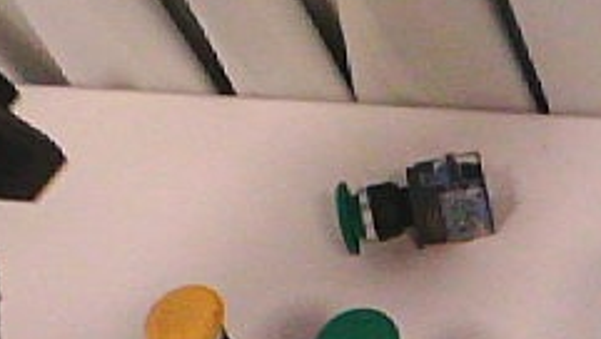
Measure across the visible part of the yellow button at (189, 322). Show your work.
Real span ≈ 3.5 cm
Opposite edges: (145, 322), (223, 322)
Apparent span = 223 - 145 = 78 px
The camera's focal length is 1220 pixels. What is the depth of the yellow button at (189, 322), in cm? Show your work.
Depth = focal length * real span / apparent span = 1220 * 3.5 / 78 = 54.7 cm
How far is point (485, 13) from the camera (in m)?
0.644
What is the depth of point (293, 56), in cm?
73.5
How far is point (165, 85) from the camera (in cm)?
81.3
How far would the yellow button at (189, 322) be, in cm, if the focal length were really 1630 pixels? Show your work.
Depth = focal length * real span / apparent span = 1630 * 3.5 / 78 = 73.1 cm
